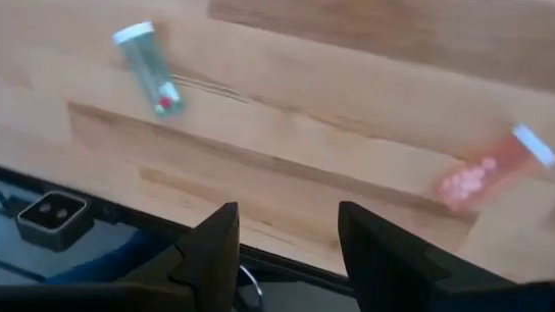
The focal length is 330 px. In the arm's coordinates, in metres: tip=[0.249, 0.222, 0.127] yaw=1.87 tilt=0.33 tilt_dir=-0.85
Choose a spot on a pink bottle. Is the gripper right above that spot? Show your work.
Pink bottle: pixel (496, 168)
Where the gripper would land: (337, 96)
Error right in the image ~ 0.107 m
Error up in the image ~ -0.040 m
Image right, in the arm's axes = (cos(yaw), sin(yaw)) = (cos(1.87), sin(1.87)) = (-0.295, 0.956)
Image up, in the arm's axes = (-sin(yaw), cos(yaw)) = (-0.956, -0.295)
Move = error right * image right + error up * image up = 0.107 * (-0.295, 0.956) + (-0.040) * (-0.956, -0.295) = (0.007, 0.114) m
New position = tip + move = (0.249, 0.222) + (0.007, 0.114) = (0.256, 0.336) m
Distance to move = sqrt(0.007**2 + 0.114**2) = 0.114 m
Lined up (within 0.02 m)? 0.114 >= 0.02, so no
